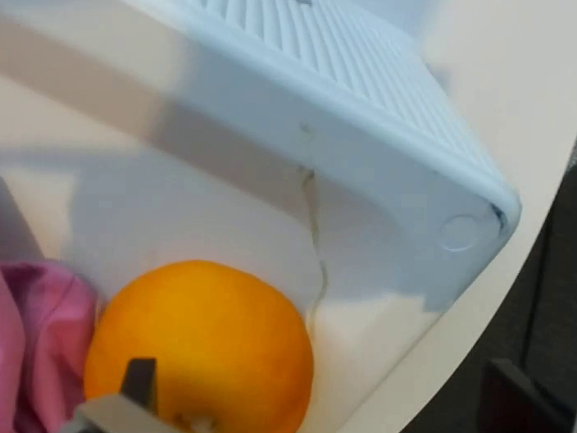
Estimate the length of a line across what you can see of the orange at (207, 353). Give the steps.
Real span ≈ 8.1 cm
Opposite edges: (105, 306), (309, 401)
Span in the image = sqrt((309 - 105)^2 + (401 - 306)^2) = 225 px
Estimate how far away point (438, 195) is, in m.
0.186
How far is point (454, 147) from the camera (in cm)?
18.9
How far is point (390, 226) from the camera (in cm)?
19.4
